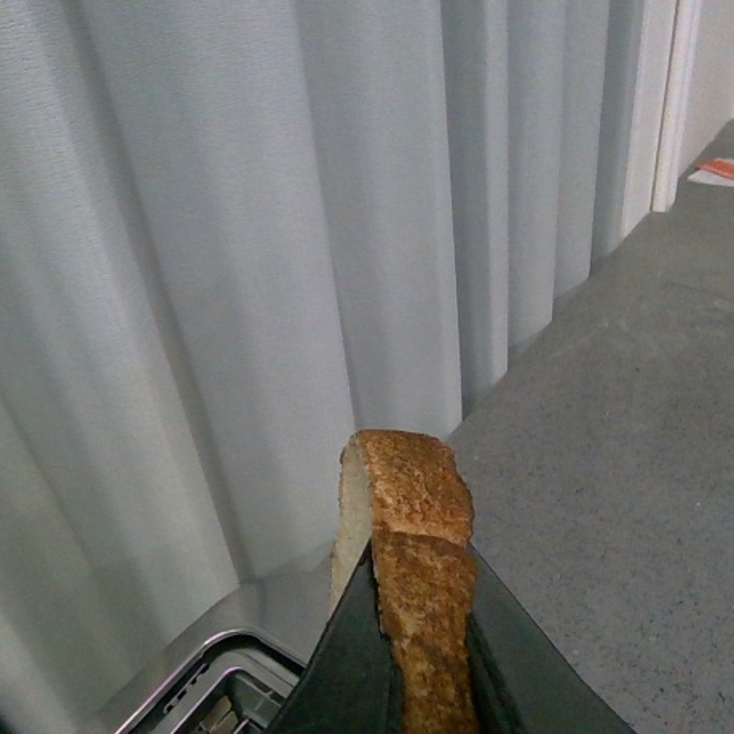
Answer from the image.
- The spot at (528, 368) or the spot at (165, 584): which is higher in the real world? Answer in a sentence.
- The spot at (165, 584) is higher.
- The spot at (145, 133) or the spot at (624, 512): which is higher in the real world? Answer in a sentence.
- The spot at (145, 133) is higher.
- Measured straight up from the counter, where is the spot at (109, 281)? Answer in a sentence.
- It's 281 mm up.
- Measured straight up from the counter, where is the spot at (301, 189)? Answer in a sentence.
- It's 280 mm up.
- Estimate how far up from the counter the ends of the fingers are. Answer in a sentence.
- The drop is 306 mm.
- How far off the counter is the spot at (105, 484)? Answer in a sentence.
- Its height is 163 mm.
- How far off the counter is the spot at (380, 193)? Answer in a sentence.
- Its height is 238 mm.
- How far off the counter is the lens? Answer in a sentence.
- It's 380 mm up.
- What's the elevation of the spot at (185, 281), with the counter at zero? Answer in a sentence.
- Its height is 240 mm.
